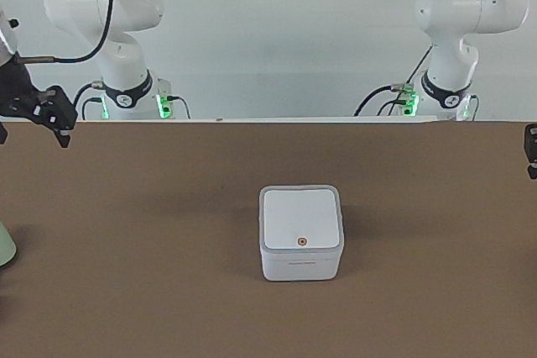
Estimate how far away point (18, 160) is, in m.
1.158
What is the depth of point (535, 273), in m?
1.015
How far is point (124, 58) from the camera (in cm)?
120.5
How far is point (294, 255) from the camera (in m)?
0.901
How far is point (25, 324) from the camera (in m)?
0.932
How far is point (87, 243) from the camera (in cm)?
103.8
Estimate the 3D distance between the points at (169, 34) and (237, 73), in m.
0.279
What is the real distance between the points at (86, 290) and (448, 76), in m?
0.951
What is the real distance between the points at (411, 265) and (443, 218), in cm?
14.3
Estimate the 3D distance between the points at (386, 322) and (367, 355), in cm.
7.5
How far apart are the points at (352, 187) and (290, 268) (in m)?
0.288
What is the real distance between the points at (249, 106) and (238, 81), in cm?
12.1
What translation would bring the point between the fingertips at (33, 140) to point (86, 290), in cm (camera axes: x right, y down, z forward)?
-1.3, 24.7, 22.8
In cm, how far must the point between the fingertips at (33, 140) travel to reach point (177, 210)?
38.0
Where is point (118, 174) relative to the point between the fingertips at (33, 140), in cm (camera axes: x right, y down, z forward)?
-0.8, 1.3, 39.6
